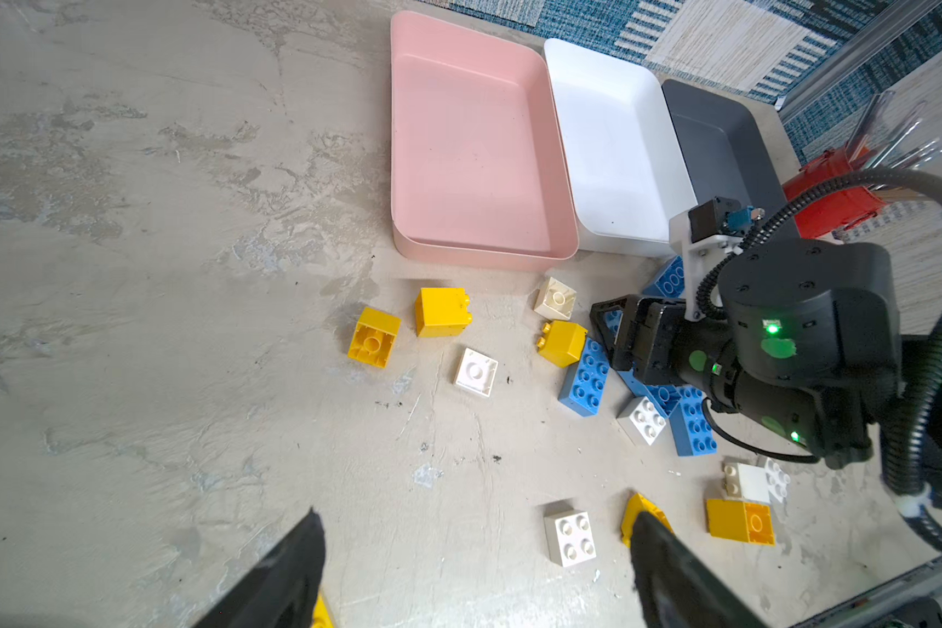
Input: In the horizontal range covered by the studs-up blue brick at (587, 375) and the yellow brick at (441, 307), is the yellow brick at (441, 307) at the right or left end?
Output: left
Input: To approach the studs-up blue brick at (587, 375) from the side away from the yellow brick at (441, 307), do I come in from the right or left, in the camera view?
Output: right
